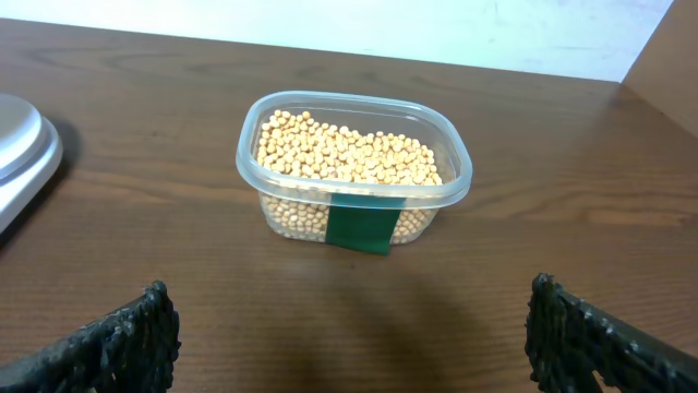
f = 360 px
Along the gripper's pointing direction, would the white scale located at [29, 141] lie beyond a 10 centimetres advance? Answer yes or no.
yes
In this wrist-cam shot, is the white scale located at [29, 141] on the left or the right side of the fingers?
left
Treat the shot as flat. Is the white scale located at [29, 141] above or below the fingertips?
above
